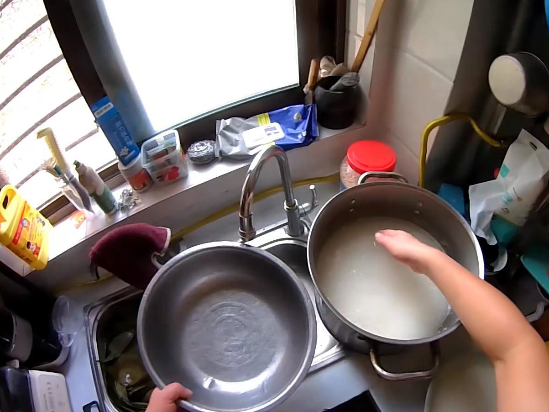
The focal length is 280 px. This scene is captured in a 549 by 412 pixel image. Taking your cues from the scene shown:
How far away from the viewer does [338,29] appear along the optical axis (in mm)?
601

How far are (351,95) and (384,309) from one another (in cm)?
50.8

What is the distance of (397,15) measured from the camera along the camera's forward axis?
45.5cm

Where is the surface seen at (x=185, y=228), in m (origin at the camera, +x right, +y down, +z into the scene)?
(-0.235, 0.056, 0.716)

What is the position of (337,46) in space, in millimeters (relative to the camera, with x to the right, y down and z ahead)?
(151, -425, 644)

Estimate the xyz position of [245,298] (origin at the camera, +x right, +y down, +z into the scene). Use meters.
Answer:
(-0.056, 0.169, 0.496)

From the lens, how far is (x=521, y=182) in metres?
0.385

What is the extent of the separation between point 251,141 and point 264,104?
122 mm

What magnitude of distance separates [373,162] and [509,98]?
12.99 inches

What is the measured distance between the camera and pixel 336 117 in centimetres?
71.1

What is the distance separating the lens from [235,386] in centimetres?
39.4

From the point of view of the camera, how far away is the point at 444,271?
34.2 cm

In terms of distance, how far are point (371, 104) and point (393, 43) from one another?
17.4cm

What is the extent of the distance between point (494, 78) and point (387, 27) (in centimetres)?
27.0

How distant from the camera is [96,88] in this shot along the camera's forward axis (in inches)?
19.66

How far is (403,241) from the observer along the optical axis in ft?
1.395

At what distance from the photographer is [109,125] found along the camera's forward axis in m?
0.519
